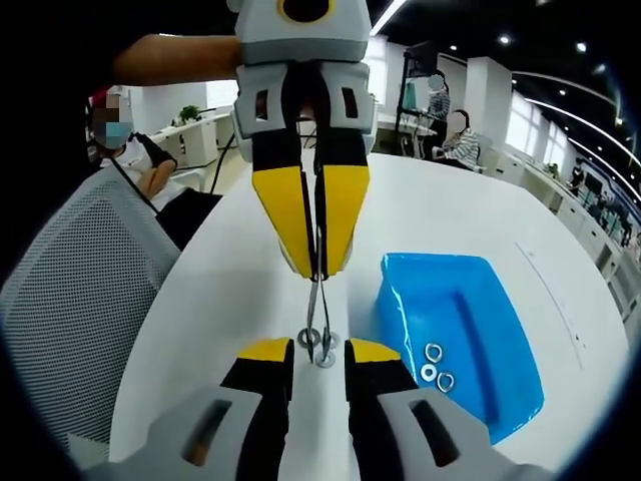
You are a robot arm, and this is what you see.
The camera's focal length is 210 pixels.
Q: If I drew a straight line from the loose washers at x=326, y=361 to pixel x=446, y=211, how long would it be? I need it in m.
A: approx. 0.347 m
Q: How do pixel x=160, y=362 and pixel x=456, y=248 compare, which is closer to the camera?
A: pixel x=160, y=362
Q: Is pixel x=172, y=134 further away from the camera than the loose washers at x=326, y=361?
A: yes
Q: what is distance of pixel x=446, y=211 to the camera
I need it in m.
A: approx. 0.353 m
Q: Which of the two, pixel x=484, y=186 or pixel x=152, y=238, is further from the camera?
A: pixel x=484, y=186
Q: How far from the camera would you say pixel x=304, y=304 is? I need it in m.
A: approx. 0.194 m
